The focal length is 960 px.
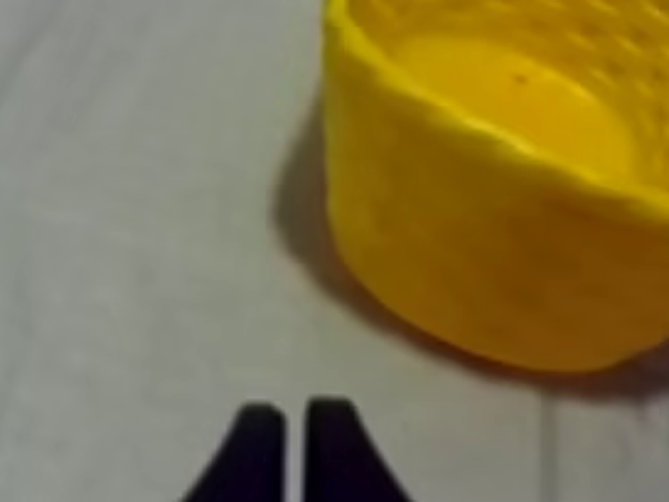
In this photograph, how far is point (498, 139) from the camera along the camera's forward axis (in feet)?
0.816

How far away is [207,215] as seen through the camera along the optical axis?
1.128 feet

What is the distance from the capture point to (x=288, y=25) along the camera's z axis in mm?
429

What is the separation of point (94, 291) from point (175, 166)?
6.7 centimetres

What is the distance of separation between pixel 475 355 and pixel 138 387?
0.119m

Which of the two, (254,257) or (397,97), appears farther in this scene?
(254,257)

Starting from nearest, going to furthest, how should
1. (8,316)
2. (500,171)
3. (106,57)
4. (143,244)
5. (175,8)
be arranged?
(500,171) → (8,316) → (143,244) → (106,57) → (175,8)

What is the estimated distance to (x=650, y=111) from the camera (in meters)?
0.428

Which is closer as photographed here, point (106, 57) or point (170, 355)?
point (170, 355)

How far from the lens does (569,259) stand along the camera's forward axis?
0.275 meters

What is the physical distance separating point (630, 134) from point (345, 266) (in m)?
0.173

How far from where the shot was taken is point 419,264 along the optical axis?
30.2 cm

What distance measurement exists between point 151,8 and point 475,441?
23.8cm

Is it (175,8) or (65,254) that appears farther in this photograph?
(175,8)

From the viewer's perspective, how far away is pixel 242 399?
0.298m

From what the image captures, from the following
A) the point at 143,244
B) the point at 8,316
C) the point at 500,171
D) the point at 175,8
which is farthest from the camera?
the point at 175,8

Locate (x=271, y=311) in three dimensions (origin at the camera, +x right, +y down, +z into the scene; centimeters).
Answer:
(-2.1, 2.0, 32.3)

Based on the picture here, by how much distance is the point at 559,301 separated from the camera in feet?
0.966

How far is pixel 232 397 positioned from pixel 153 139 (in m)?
0.115

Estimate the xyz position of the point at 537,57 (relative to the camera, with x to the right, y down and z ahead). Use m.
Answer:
(0.097, -0.093, 0.446)

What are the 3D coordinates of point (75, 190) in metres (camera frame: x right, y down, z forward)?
(-0.093, -0.022, 0.334)

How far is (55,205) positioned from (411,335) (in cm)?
13.3

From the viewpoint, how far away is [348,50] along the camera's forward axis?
0.865ft
